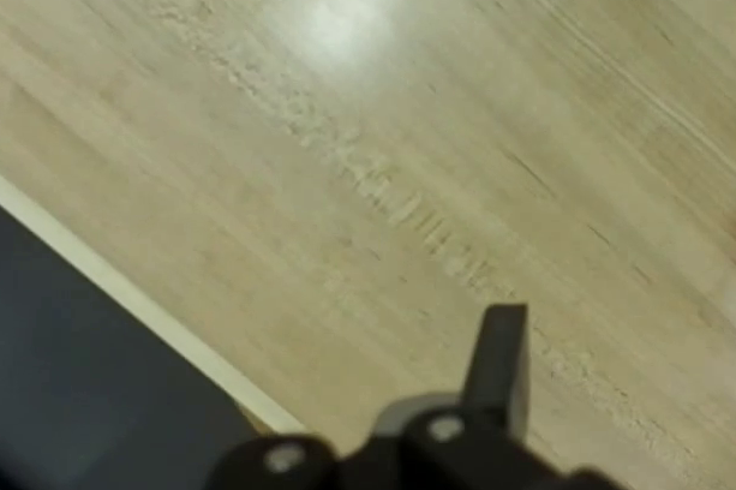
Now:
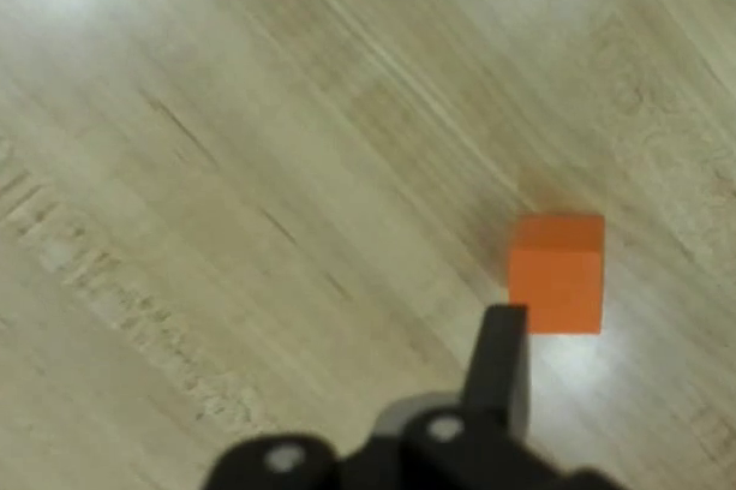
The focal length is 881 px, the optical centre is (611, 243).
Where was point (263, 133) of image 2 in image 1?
[584, 170]
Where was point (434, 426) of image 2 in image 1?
on the gripper
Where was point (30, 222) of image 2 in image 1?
[437, 245]
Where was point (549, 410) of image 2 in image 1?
out of view
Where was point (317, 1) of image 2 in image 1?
[615, 75]
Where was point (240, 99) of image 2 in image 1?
[567, 148]
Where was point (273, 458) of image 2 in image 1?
on the gripper
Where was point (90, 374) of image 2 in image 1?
hidden
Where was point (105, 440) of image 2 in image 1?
hidden
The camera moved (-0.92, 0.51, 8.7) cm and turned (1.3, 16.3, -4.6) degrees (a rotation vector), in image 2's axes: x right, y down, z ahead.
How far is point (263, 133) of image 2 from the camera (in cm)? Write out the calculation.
Match in image 1: (584, 170)
Lens distortion: small
Without the rotation = (584, 170) rotated by (-1.3, -16.3, 4.6) degrees = (330, 175)
Disparity in x = 330 - 263 = 67 px
Pixels from centre = 330 - 611 = -281 px
Depth = (focal length * move right - pixels from centre * move ahead) / disparity = (881 * (-0.92) - (-281) * 8.7) / 67 = (-810.52 - (-2444.7)) / 67 = 1634.18 / 67 = 24.4 cm
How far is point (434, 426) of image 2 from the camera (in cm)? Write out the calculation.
Match in image 1: it moves with the camera, so can't triangulate
Depth by eye ≈ 11.2 cm
